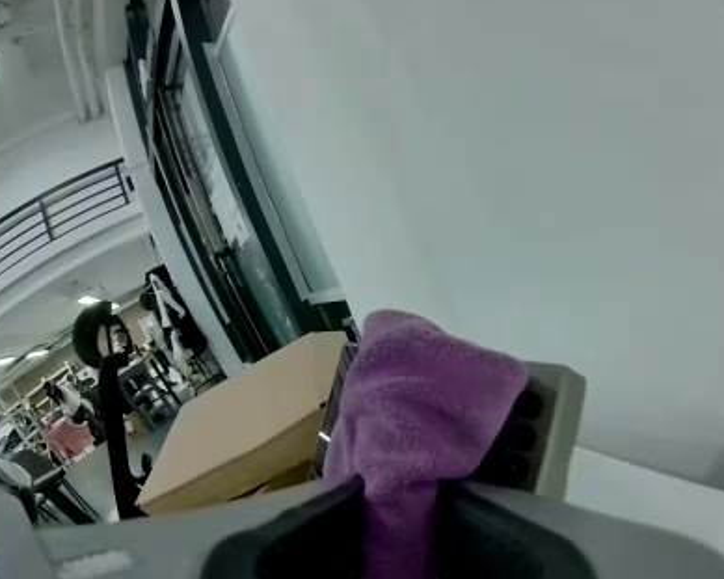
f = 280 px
**Question:** Locate any cloth and estimate the distance from the camera (inches).
**Answer:** (408, 427), 3.5 in

**Question:** Tell me the distance between point (529, 270) and point (603, 209). (in inches) Number only.
**Answer:** 2.2

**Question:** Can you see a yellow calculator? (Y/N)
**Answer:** N

